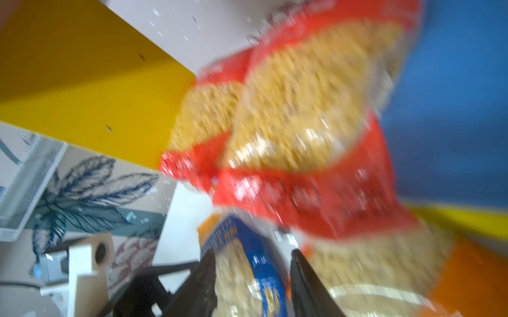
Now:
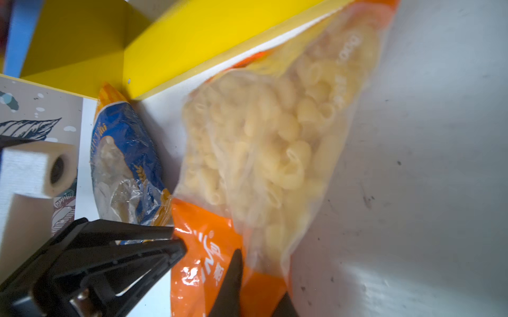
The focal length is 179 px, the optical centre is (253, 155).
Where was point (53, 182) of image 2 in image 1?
moved
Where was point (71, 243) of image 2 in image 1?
moved
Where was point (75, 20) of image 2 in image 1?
hidden
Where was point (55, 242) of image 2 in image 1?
moved
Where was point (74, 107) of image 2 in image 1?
hidden
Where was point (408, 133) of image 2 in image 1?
out of view
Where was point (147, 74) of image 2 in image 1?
hidden
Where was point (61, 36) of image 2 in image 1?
hidden
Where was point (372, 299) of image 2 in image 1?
out of view
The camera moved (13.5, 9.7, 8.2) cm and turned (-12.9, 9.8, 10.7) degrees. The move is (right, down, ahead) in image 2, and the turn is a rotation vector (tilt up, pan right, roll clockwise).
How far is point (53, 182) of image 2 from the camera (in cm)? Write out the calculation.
In image 1: it moved, so can't triangulate
Depth by eye ≈ 12.6 cm
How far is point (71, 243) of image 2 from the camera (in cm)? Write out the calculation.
In image 1: it moved, so can't triangulate
Depth by eye ≈ 14.0 cm
